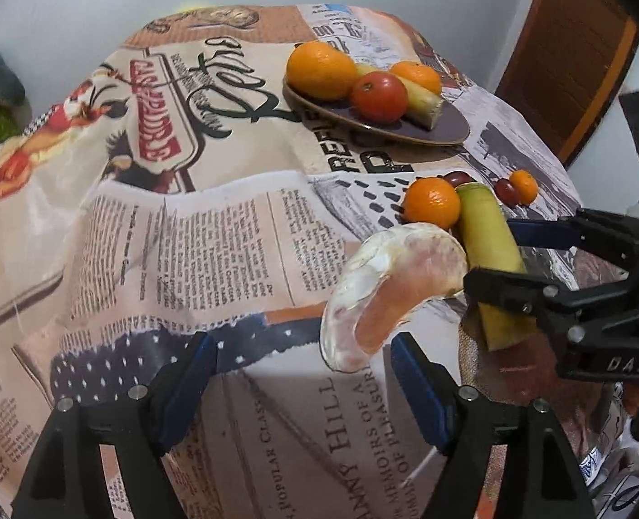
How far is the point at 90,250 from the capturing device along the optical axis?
0.388 ft

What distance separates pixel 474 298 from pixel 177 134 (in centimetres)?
24.8

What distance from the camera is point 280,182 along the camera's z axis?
0.18 meters

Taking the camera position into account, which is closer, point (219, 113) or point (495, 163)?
point (219, 113)

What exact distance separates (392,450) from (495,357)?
77 millimetres

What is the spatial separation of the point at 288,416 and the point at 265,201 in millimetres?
122

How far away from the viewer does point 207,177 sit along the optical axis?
0.18m

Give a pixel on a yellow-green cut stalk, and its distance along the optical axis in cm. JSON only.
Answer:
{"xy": [490, 252], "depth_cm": 13.8}

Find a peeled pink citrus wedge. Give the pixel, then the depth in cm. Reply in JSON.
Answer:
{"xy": [390, 297], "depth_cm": 13.0}

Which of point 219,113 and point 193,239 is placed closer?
point 193,239

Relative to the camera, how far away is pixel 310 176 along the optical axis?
186 millimetres

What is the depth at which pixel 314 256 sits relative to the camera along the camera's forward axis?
0.15 metres

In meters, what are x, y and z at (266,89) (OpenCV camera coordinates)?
(-0.052, -0.178, 0.248)

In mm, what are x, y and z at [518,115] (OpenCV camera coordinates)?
(353, -251, 347)

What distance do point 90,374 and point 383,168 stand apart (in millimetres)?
238

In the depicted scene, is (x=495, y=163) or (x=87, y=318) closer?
(x=87, y=318)

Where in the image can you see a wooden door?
(576, 61)

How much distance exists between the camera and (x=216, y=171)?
18.0cm

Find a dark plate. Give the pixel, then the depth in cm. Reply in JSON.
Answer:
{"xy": [440, 129], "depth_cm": 24.0}

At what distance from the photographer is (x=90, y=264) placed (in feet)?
0.38

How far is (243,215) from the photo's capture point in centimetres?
16.2
